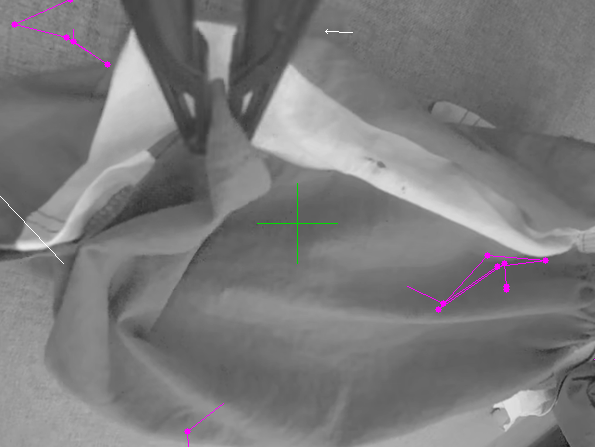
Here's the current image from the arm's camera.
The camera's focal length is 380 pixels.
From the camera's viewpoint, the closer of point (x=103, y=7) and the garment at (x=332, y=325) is point (x=103, y=7).
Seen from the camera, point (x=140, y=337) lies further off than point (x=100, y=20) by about 0.021 meters.
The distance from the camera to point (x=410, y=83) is 0.157 meters.
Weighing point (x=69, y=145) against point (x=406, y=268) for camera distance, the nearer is point (x=69, y=145).
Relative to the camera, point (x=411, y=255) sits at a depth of 0.152 meters.
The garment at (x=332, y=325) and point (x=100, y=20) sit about 0.132 meters from each other.
